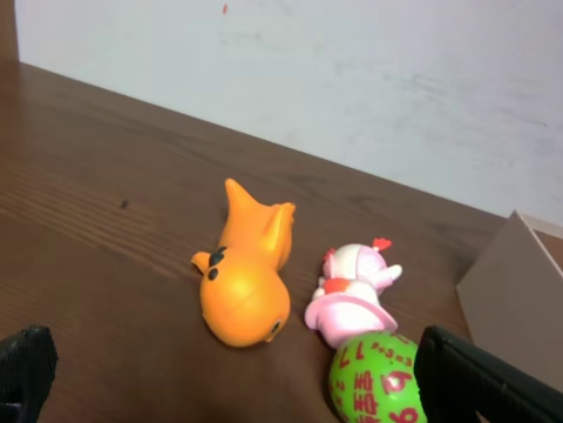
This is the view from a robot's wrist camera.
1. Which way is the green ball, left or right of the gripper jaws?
right
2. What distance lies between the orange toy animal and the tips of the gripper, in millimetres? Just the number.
160
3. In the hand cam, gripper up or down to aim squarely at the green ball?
down
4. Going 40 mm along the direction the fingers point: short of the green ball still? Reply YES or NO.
YES
